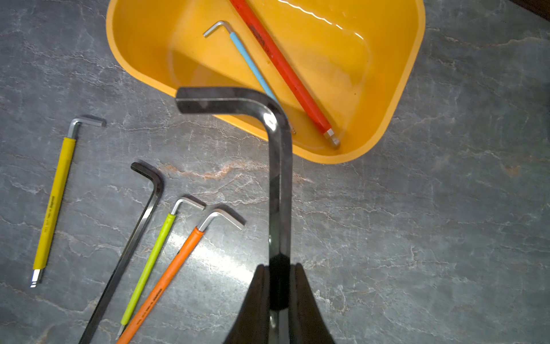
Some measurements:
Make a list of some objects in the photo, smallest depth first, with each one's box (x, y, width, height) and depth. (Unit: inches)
1. orange hex key: [230, 0, 110, 148], 8.1 in
2. lime green hex key: [117, 196, 89, 142], 8.2 in
3. yellow hex key: [30, 116, 76, 172], 8.4 in
4. yellow plastic bin: [106, 0, 319, 164], 8.4 in

